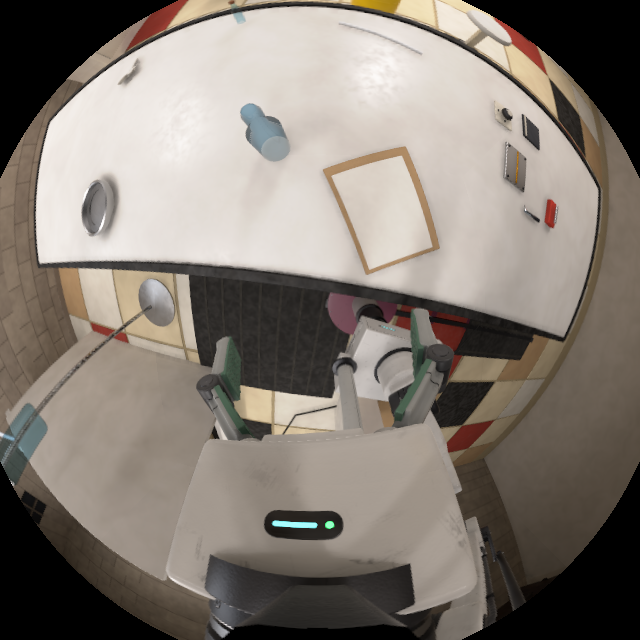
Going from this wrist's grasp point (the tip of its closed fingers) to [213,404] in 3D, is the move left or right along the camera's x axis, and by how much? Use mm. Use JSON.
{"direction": "left", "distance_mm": 60}

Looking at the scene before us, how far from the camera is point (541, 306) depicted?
69.4 cm

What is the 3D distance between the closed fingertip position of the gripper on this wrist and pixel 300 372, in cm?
181.2

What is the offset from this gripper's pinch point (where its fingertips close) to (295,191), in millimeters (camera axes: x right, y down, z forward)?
(-73, -393, 383)

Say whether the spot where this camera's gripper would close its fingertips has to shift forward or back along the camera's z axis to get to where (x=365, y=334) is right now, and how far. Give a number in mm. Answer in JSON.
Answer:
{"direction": "forward", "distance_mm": 509}

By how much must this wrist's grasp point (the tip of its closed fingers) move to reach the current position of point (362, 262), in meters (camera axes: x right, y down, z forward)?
(0.132, -0.192, 0.476)

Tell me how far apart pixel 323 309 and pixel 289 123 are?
50.73 inches

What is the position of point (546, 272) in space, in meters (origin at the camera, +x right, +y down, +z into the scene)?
(1.163, -0.244, 0.608)

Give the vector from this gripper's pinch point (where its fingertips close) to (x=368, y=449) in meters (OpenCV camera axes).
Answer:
(0.013, 0.023, -0.108)

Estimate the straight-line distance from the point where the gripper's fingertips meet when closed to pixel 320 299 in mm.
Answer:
1426

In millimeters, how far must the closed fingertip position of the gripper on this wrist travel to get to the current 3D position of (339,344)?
1618

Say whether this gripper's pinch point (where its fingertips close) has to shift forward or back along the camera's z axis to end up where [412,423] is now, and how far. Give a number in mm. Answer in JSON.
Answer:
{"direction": "back", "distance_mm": 85}

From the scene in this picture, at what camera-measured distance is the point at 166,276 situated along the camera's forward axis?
4.868 feet

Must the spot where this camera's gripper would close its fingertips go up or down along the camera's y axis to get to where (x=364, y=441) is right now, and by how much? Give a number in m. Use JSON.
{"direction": "down", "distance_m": 0.022}

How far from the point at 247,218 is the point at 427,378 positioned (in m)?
0.656

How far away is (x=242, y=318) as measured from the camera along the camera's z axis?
5.403 feet

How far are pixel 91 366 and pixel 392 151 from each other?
307.1cm

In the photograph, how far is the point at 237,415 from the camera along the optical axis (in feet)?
0.279

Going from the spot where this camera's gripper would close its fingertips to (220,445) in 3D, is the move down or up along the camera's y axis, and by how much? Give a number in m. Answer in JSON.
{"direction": "down", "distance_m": 0.029}

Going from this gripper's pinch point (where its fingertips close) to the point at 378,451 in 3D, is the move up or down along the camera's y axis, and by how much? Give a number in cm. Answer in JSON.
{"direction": "down", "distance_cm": 2.3}
